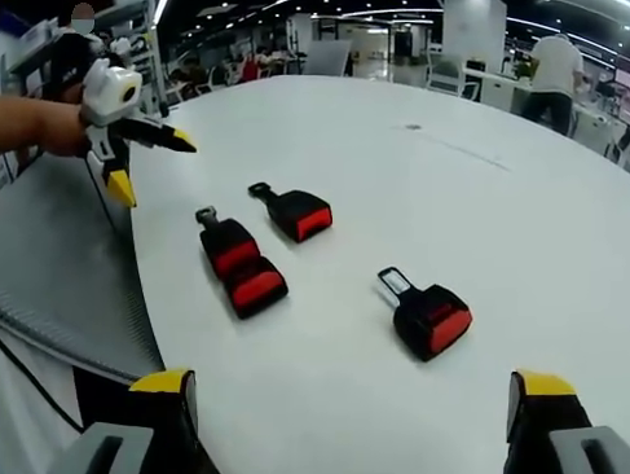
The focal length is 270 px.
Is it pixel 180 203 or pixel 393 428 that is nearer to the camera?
pixel 393 428

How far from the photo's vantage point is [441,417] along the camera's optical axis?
0.149 m

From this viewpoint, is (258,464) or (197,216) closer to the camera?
(258,464)

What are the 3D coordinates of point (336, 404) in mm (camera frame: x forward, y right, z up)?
(169, 14, -119)

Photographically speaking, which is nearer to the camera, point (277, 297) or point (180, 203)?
point (277, 297)

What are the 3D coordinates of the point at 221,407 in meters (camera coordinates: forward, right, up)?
(0.171, -0.074, -0.126)

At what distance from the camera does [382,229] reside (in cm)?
32.5

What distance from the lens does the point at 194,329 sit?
231 mm

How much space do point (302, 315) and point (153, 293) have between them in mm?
178

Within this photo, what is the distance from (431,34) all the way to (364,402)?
206.94 inches

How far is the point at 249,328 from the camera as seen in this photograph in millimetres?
229

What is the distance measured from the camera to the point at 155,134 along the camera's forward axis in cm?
32.2

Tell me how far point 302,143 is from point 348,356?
0.486 m

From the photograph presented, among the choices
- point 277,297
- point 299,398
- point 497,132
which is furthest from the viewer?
point 497,132

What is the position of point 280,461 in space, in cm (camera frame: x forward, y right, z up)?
(13.7, -2.8, -14.8)

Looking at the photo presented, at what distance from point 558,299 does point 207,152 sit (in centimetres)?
71.8

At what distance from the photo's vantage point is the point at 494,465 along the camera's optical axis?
107 mm

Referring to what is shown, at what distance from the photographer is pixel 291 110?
0.824 metres

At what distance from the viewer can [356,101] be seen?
86.8 cm

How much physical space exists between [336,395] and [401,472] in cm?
7.5

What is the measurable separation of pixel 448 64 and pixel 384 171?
454.1cm

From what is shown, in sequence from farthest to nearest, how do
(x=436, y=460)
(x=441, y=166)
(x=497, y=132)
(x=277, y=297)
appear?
1. (x=497, y=132)
2. (x=441, y=166)
3. (x=277, y=297)
4. (x=436, y=460)

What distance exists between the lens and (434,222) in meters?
0.332
